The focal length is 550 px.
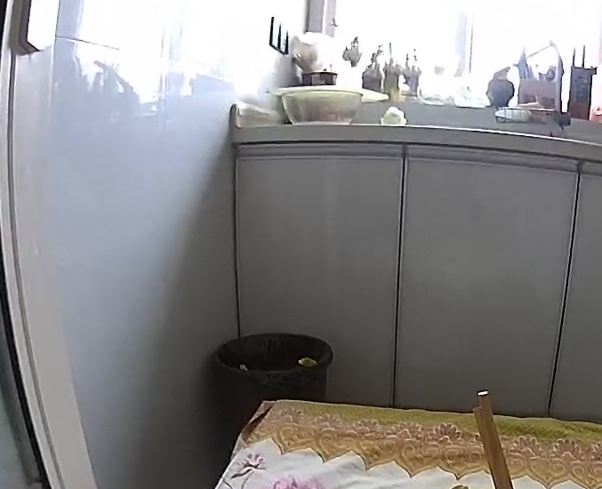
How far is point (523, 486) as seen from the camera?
614 mm

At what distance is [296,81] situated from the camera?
1.83 metres

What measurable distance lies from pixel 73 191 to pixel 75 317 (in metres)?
0.17

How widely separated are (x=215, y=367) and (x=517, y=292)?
2.345 ft

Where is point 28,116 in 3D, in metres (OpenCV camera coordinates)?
(-0.242, -0.123, 0.433)

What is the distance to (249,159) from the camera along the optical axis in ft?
4.33

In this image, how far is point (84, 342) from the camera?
0.73 meters

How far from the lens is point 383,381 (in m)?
1.33

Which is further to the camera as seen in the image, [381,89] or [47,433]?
[381,89]

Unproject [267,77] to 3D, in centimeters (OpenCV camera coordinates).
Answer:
(-11.3, -48.4, 154.3)

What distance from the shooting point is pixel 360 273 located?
4.269ft

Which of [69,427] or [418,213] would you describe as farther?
[418,213]

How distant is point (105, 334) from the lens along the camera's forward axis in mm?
790

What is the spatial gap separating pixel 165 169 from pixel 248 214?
1.266 ft

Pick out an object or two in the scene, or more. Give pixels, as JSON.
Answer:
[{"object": "black bin", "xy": [270, 372]}]

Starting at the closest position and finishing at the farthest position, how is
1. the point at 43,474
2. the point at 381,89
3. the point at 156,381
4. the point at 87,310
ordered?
the point at 43,474 < the point at 87,310 < the point at 156,381 < the point at 381,89

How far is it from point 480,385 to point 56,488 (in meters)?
1.09

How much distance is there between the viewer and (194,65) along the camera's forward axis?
105.8 cm
